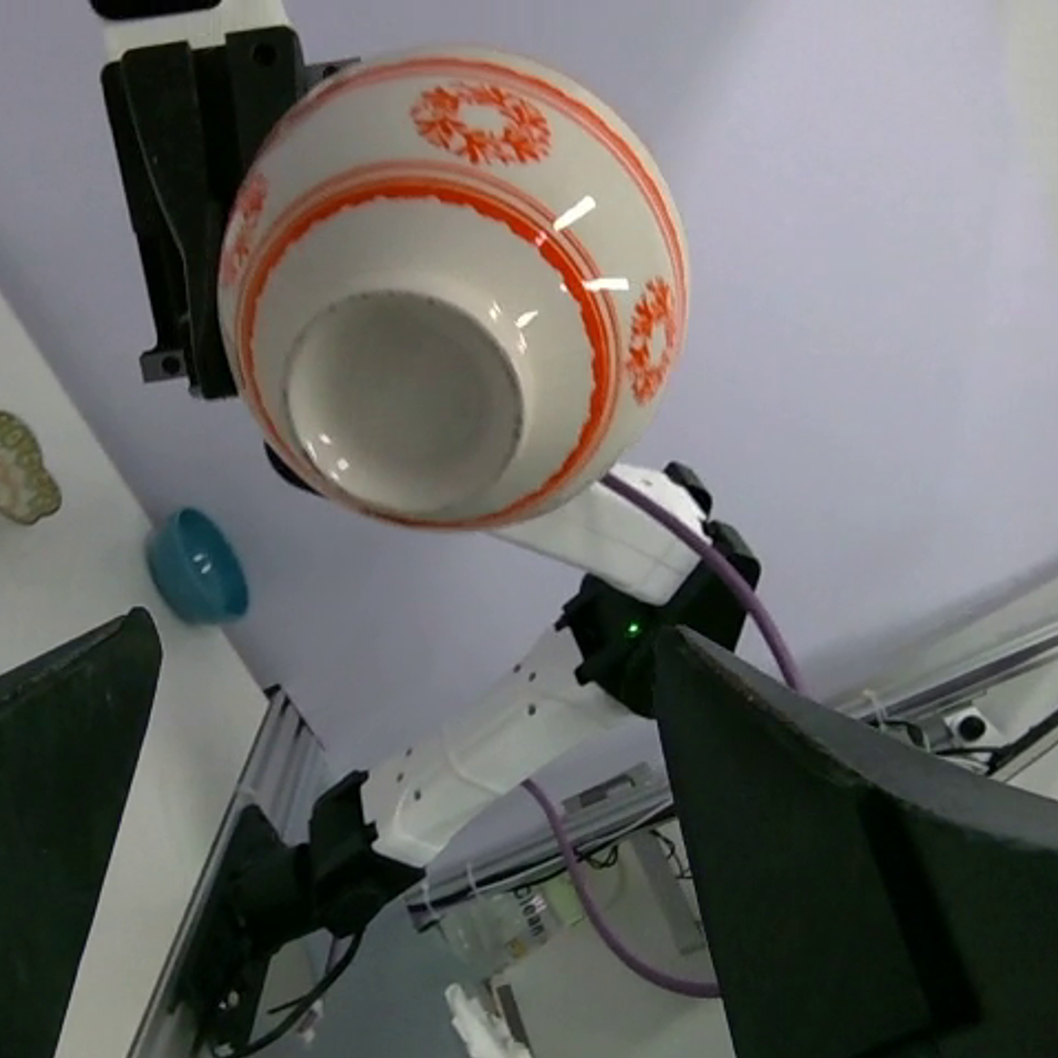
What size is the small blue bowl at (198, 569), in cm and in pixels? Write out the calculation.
Real size ~ 10.6 cm
Edge pixels: (167, 519), (225, 621)
Apparent size = sqrt((225 - 167)**2 + (621 - 519)**2) = 117 px
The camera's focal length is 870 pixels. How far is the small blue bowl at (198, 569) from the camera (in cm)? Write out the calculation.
Distance = focal length * real size / apparent size = 870 * 10.6 / 117 = 78.8 cm
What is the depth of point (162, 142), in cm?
24.3
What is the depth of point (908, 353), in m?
0.822
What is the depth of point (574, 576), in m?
0.877
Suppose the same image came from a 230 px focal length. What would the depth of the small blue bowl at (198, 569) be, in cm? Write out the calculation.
Distance = focal length * real size / apparent size = 230 * 10.6 / 117 = 20.8 cm
